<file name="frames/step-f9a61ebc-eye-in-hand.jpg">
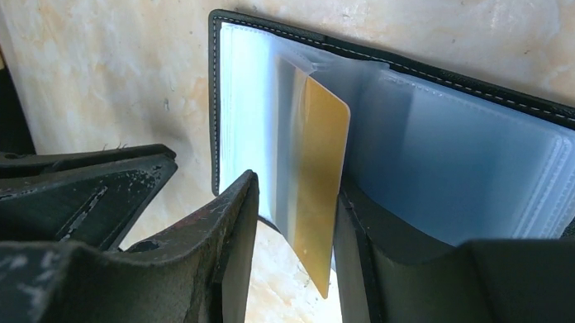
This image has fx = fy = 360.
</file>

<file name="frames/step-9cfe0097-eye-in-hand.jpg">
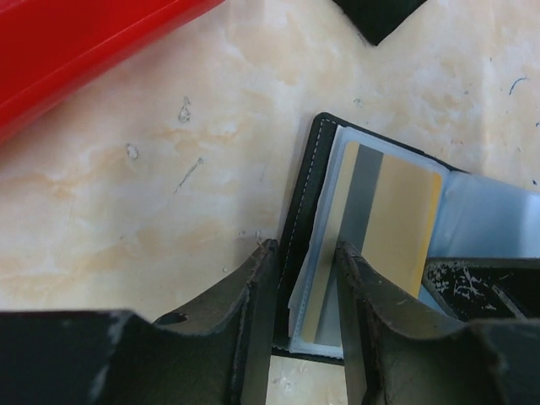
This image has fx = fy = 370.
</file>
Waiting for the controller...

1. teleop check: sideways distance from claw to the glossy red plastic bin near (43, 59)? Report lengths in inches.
left: 2.8
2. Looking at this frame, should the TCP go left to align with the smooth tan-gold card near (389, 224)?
No.
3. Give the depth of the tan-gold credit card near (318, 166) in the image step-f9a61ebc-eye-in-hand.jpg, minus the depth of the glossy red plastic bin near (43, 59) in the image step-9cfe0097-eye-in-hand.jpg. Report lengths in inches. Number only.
1.3
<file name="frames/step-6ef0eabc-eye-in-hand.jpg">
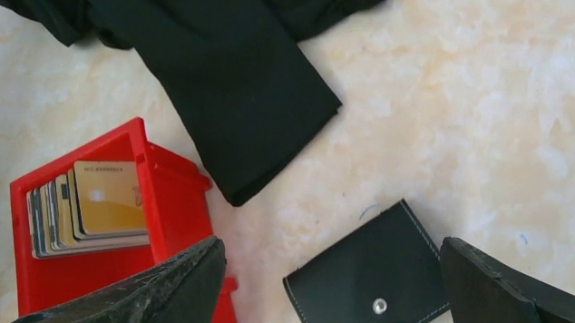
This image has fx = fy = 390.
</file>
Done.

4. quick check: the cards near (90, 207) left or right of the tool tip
left
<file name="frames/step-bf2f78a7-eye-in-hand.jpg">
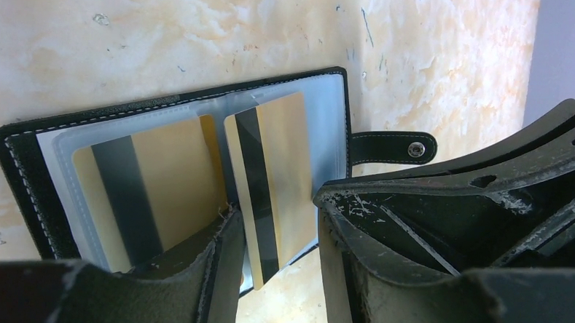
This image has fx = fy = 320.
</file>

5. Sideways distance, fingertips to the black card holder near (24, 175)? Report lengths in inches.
left: 3.1
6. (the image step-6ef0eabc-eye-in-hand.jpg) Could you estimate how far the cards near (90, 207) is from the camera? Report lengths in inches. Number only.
10.7
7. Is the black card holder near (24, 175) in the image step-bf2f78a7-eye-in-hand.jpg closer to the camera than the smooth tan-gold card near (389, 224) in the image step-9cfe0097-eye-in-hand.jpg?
Yes.
